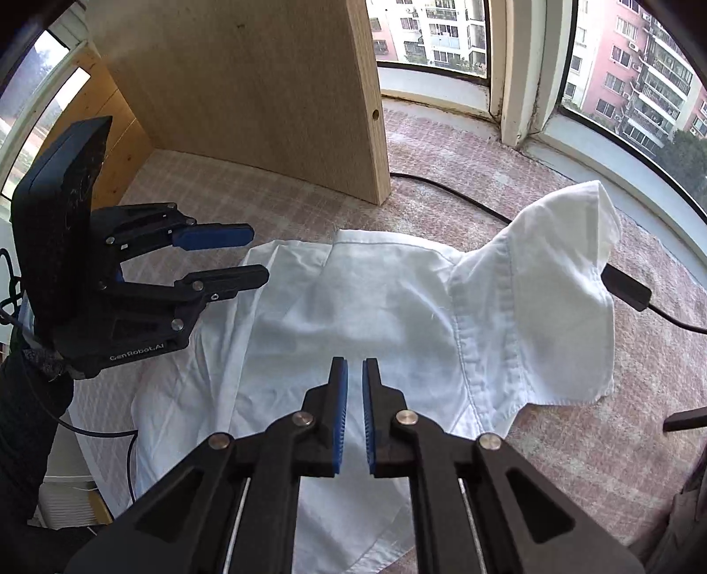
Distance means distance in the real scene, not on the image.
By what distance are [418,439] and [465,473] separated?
0.019 meters

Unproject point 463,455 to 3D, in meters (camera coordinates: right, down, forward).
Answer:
(0.032, 0.046, 0.064)

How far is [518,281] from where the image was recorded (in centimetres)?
12.4

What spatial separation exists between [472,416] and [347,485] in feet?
0.258

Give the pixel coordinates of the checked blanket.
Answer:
(574, 464)

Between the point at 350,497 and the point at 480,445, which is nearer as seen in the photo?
the point at 480,445

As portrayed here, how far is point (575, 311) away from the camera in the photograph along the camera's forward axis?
0.353 ft

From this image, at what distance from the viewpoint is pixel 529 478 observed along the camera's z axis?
4.7 cm

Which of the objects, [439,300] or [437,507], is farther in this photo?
[439,300]

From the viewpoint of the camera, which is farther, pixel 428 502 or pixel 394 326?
pixel 394 326

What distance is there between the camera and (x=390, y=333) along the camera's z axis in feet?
0.444

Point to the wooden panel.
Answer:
(265,101)

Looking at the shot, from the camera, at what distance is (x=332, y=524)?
120mm

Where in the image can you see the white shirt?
(353, 309)

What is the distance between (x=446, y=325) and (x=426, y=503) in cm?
9.5

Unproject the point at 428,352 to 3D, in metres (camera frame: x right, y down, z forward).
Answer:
(0.037, 0.028, 0.128)

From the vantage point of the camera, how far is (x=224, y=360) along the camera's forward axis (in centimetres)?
16.0

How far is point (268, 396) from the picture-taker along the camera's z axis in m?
0.146

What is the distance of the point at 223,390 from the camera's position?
0.500 ft

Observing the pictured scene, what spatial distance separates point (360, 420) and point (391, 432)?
6.2 centimetres
